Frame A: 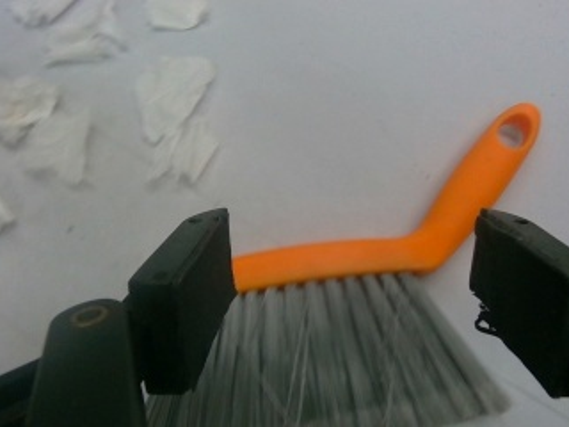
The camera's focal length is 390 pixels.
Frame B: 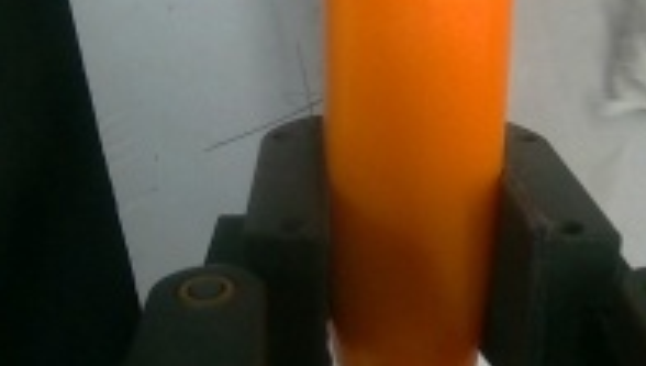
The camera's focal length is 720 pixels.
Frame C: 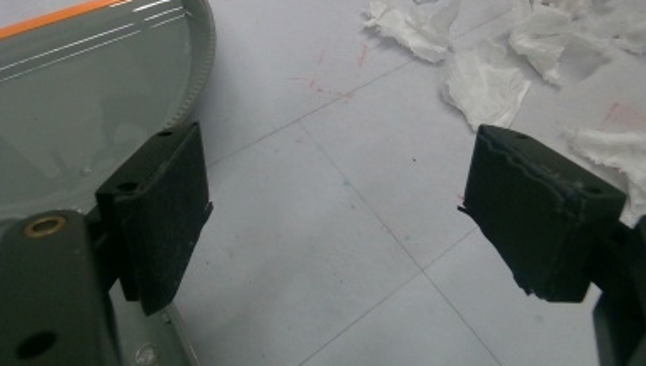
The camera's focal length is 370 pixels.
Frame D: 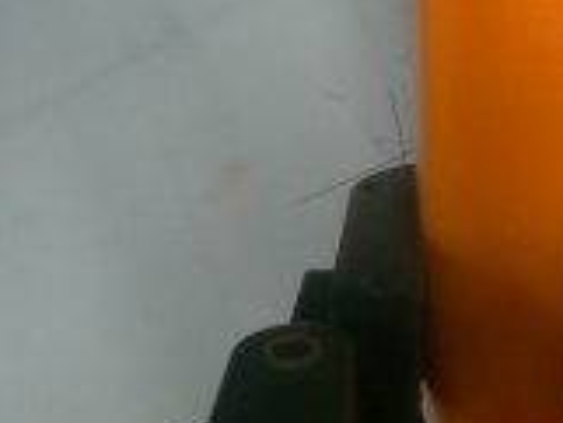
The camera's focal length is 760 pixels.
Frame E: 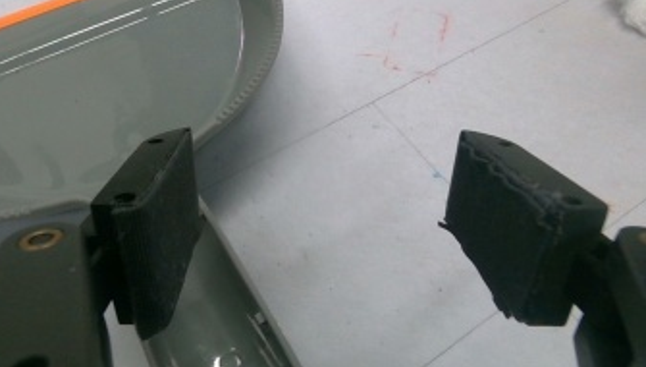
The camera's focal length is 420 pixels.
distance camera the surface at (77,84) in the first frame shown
~22.3cm

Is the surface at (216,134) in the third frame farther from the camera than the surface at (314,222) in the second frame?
yes

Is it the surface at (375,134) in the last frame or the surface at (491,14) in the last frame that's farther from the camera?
the surface at (491,14) in the last frame

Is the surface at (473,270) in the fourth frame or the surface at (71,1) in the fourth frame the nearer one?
the surface at (473,270) in the fourth frame

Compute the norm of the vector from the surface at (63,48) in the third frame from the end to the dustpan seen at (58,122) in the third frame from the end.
~5.1cm

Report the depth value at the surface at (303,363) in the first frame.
~14.7cm

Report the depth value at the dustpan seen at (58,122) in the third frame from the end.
~17.6cm

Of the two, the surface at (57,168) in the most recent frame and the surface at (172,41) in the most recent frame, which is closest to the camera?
the surface at (57,168) in the most recent frame

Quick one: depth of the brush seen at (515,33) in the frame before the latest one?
~7.7cm

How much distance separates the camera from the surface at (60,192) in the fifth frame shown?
~15.4cm

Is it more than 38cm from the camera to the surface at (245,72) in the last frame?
no

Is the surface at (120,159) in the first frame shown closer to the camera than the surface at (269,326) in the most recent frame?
no

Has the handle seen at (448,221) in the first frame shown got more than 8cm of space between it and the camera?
yes

